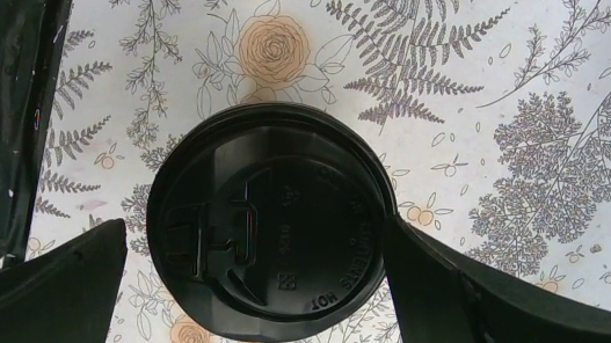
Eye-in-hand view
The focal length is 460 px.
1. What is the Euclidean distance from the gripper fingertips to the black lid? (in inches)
approx. 0.4 inches
